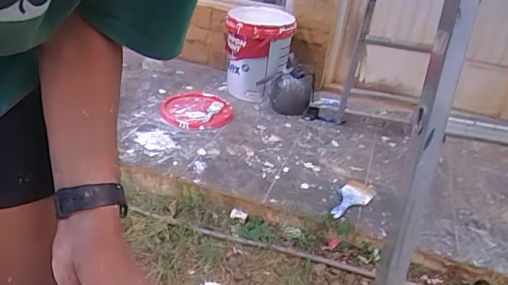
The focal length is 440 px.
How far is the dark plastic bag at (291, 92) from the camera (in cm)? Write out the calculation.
Edges: (298, 64), (298, 115)
Real span across the view ≈ 22.5 cm
Span in pixels = 115 − 64 = 51 px
Distance = focal length × real span / span in pixels = 440 × 22.5 / 51 = 194.1 cm
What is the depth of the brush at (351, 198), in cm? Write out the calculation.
Edges: (333, 218), (370, 187)
Real span across the view ≈ 16.1 cm
Span in pixels = √((370 − 333)² + (218 − 187)²) = 48 px
Distance = focal length × real span / span in pixels = 440 × 16.1 / 48 = 147.6 cm
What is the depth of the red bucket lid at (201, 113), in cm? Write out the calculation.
Edges: (159, 112), (233, 112)
Real span across the view ≈ 32.0 cm
Span in pixels = 233 − 159 = 74 px
Distance = focal length × real span / span in pixels = 440 × 32.0 / 74 = 190.3 cm
